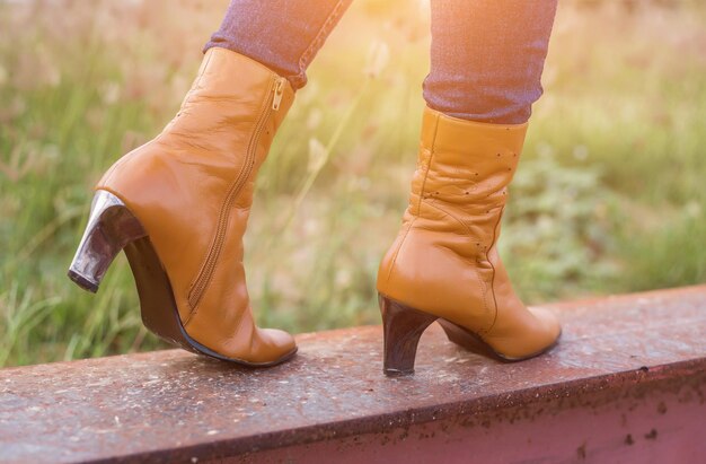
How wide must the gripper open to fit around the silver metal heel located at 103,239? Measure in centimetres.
Approximately 3.4 cm.
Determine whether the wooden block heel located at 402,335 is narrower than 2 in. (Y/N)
Y
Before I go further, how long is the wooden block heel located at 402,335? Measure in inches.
My estimate is 2.6 in.
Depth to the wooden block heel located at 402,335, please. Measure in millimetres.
I'd estimate 1237 mm.
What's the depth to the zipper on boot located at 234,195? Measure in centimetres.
Approximately 120.1 cm.
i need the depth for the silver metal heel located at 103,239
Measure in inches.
That's 43.8 in.
